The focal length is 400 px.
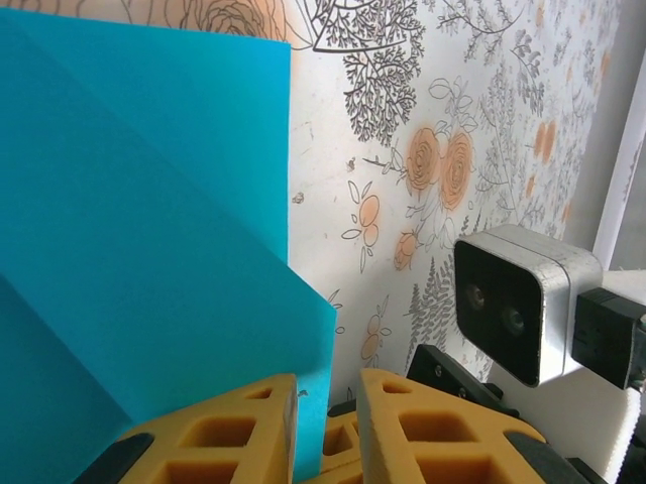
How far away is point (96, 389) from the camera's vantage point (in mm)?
74

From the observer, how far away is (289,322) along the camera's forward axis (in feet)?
0.311

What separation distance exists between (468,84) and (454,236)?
7.9 cm

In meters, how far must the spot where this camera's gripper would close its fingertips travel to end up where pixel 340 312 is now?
0.053

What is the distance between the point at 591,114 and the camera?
0.527m

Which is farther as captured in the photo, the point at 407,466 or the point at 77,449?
the point at 77,449

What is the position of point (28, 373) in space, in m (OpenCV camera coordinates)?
(-0.049, 0.022, 0.067)

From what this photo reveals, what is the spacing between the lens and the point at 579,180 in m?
0.582

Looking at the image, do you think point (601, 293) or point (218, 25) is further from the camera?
point (601, 293)

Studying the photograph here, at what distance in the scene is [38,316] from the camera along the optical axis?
66 millimetres

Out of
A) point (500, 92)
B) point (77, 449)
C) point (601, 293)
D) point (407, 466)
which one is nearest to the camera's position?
point (407, 466)

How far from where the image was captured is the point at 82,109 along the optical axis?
6.2 centimetres

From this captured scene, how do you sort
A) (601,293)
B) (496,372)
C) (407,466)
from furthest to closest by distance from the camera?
(496,372) > (601,293) > (407,466)

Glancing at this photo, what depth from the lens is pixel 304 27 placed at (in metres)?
0.101

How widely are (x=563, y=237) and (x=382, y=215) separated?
1.768 ft

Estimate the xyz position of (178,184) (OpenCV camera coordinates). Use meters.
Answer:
(-0.025, -0.011, 0.072)

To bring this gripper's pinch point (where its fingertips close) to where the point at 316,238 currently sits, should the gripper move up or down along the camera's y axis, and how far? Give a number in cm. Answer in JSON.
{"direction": "up", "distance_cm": 3.6}

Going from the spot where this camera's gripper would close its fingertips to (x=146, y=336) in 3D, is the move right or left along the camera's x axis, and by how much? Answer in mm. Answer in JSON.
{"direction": "left", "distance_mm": 34}

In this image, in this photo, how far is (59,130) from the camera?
61 mm

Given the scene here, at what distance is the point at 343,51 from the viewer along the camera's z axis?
11.5 cm

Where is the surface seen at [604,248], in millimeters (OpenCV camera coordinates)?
(427, 10, 589)

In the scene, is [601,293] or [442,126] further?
[442,126]

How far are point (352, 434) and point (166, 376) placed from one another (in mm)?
78

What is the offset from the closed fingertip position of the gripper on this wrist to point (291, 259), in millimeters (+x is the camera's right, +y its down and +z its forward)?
(-10, -30, 24)

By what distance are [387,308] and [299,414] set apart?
80 mm

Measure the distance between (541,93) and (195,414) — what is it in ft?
1.088

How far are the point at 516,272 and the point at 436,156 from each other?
78 millimetres
